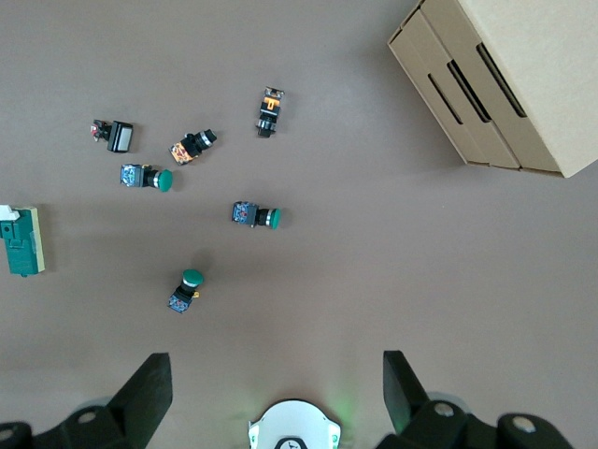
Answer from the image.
Q: How far to the side of the end effector does the box at (503, 70) lie (cm)? Answer in a sentence.
A: The left-right offset of the box at (503, 70) with respect to the end effector is 21.3 cm right.
Q: How far must you still advance to be level with the box at (503, 70) (cm)? Answer in a sentence.
A: Measured along the approach axis, the fingertips are short of the box at (503, 70) by 21.2 cm.
Q: Please tell me how far I should go up or down in the gripper's own frame to center on the box at (503, 70). Report lengths in cm. Answer in a sentence.
A: The gripper's vertical error to the box at (503, 70), expressed in its own frame, is 19.0 cm up.
